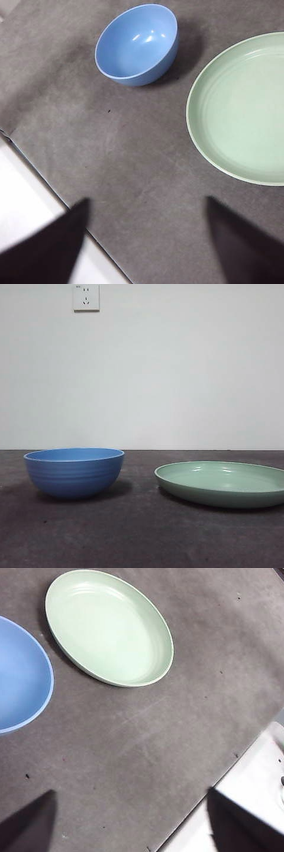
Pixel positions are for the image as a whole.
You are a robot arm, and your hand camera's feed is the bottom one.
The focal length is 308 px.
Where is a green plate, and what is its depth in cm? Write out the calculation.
Position in the image: (109, 625)
Edge pixels: (50, 585), (166, 672)
Apparent size = sqrt((166 - 50)^2 + (672 - 585)^2) = 145 px
Real size ≈ 20.0 cm
Depth = focal length * real size / apparent size = 308 * 20.0 / 145 = 42.5 cm
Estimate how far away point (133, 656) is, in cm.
46.8
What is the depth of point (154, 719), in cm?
44.1
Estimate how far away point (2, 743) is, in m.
0.325
